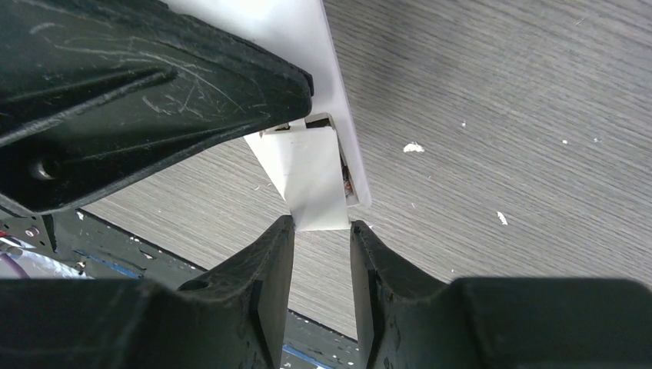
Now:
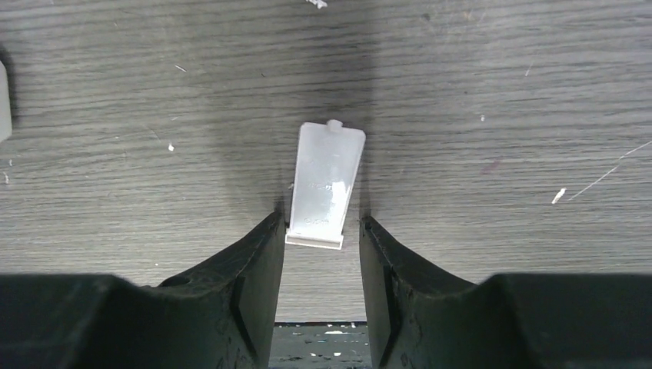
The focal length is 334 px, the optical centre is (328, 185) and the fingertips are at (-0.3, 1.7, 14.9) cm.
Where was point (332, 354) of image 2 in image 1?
[347, 361]
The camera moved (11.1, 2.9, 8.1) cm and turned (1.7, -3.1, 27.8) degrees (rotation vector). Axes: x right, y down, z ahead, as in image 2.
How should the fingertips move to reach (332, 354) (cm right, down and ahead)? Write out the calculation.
Same point in image 1: (347, 361)
Lens distortion: small
With the camera's turn undone = (347, 361) rotated by (-1.7, 3.1, -27.8) degrees = (450, 341)
Shift in x = 450 - 332 = 118 px
Pixels from centre = 450 - 328 = 122 px
Depth = (focal length * move right - pixels from centre * move ahead) / shift = (334 * 11.1 - 122 * 8.1) / 118 = (3707.4 - 988.2) / 118 = 2719.2 / 118 = 23.0 cm
Right of the camera = (x - centre x) * depth / focal length = (332 - 328) * 23.0 / 334 = 0.3 cm
Down from the camera = (y - centre y) * depth / focal length = (354 - 185) * 23.0 / 334 = 11.6 cm
From the fingertips = (right, down, depth) - fingertips = (0.3, 11.6, 23.0) - (-0.3, 1.7, 14.9) = (0.6, 9.9, 8.1) cm
Between the fingers? no
